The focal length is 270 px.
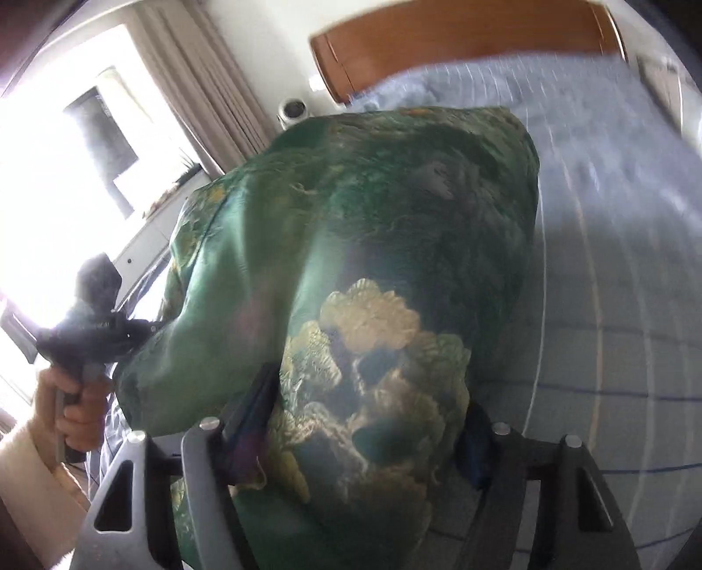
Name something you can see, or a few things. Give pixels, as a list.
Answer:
- wooden headboard [460,40]
- sheet [614,263]
- garment [372,245]

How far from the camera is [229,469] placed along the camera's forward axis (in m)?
0.060

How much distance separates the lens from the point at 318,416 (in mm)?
72

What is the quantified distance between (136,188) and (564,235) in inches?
110.94

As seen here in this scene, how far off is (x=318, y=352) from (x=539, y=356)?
13.6 cm

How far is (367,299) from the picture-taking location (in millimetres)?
82

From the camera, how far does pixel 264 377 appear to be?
0.092 metres

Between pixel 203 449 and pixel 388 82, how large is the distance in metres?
1.488

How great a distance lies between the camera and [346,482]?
0.062m

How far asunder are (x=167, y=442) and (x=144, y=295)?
73.4 cm

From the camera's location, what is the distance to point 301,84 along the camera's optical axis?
4.724 ft

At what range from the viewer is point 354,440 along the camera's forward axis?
2.57 inches

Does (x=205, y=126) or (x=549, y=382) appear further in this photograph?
(x=205, y=126)

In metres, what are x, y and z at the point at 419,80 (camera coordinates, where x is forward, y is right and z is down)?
(0.822, 0.272, -0.920)

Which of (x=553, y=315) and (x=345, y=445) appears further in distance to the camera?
(x=553, y=315)

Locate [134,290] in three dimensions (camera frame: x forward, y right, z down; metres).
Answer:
(0.602, -0.650, -0.030)

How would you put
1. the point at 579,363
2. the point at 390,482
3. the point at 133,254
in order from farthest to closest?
the point at 133,254 → the point at 579,363 → the point at 390,482

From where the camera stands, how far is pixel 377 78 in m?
1.132
